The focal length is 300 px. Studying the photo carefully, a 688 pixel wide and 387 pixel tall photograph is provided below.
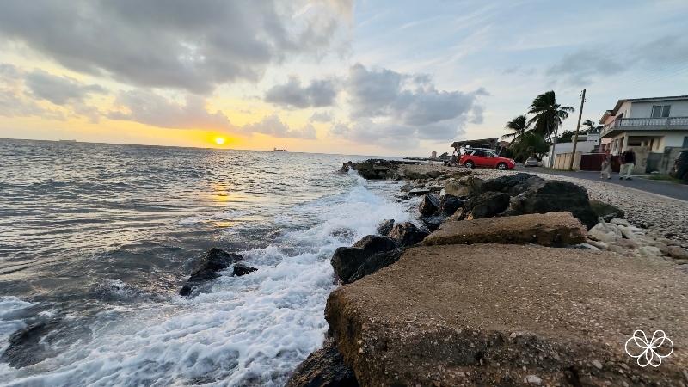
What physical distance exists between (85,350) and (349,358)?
345cm

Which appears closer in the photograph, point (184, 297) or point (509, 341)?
point (509, 341)

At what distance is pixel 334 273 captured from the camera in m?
5.53

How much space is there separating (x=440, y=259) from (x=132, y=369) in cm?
387

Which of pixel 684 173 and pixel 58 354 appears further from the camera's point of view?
pixel 684 173

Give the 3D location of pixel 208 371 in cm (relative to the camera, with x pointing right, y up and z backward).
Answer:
(-148, -194, -324)

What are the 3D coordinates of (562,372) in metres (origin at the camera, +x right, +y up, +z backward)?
(1.39, -1.14, -1.88)

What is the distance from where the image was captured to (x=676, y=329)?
2219 millimetres

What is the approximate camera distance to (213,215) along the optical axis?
11.4 meters

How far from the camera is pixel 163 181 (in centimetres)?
2164

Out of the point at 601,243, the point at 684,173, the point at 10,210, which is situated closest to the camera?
the point at 601,243

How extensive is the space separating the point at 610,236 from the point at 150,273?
344 inches

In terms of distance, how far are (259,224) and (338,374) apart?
8216 mm

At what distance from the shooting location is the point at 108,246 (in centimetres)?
723

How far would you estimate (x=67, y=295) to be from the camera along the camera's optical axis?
16.4 ft

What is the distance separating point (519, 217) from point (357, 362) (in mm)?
4826

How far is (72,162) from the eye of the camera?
33938mm

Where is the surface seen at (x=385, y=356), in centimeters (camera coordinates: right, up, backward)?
(30, -116, -212)

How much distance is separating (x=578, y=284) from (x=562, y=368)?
5.26ft

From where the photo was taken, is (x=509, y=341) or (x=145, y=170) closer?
(x=509, y=341)

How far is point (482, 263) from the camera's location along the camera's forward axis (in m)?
3.83

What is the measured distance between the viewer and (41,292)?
5031 mm

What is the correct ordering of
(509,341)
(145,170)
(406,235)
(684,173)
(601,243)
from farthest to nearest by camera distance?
(145,170), (684,173), (406,235), (601,243), (509,341)
